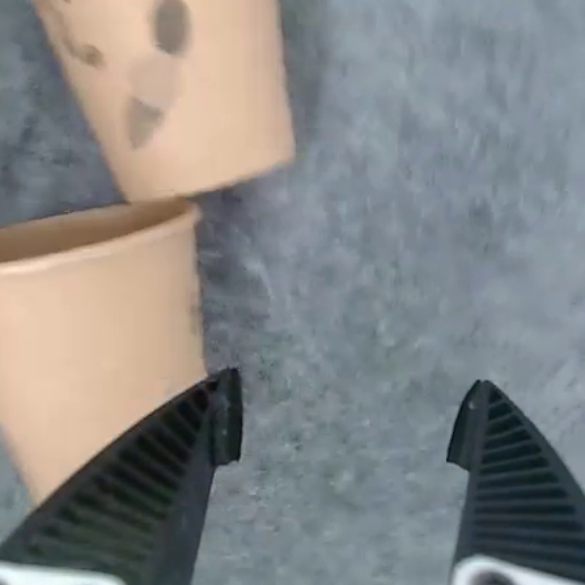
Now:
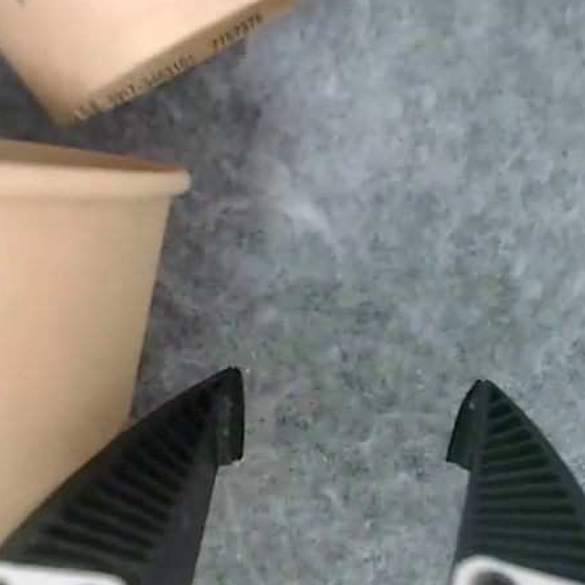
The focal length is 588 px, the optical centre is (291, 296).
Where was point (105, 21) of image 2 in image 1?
[172, 169]
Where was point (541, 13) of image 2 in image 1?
[420, 174]
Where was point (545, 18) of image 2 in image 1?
[422, 178]
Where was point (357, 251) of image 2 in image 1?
[283, 296]
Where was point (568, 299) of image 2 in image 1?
[409, 351]
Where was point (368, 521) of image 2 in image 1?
[257, 471]
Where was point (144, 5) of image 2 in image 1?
[193, 166]
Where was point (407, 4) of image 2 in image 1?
[340, 154]
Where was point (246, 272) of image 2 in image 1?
[211, 296]
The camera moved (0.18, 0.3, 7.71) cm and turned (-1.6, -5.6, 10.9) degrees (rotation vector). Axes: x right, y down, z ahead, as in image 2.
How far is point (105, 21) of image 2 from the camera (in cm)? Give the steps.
Same point in image 1: (172, 169)
Lens distortion: small
With the camera's turn undone = (172, 169) rotated by (1.6, 5.6, -10.9) degrees = (207, 173)
Shift in y = 173 - 21 = 152 px
Pixels from centre = 173 - 296 = -123 px
Depth = (focal length × move down - pixels from centre × move ahead) / shift = (588 × 0.3 - (-123) × 7.71) / 152 = (176.4 - (-948.33)) / 152 = 1124.73 / 152 = 7.4 cm
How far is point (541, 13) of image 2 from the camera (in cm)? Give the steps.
Same point in image 1: (420, 174)
Lens distortion: small
With the camera's turn undone = (420, 174) rotated by (1.6, 5.6, -10.9) degrees = (454, 125)
Shift in y = 125 - 13 = 112 px
Pixels from centre = 125 - 296 = -171 px
Depth = (focal length × move down - pixels from centre × move ahead) / shift = (588 × 0.3 - (-171) × 7.71) / 112 = (176.4 - (-1318.41)) / 112 = 1494.81 / 112 = 13.3 cm
